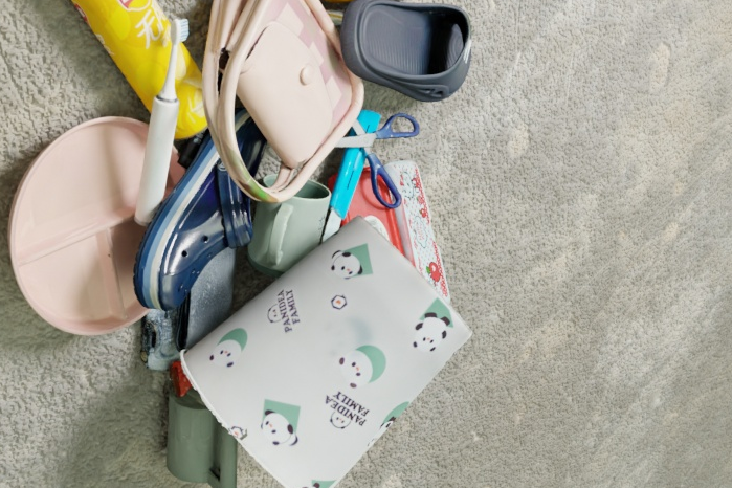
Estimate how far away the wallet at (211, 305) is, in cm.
112.3
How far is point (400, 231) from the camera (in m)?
1.182
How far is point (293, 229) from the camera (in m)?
1.076
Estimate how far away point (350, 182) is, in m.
1.149
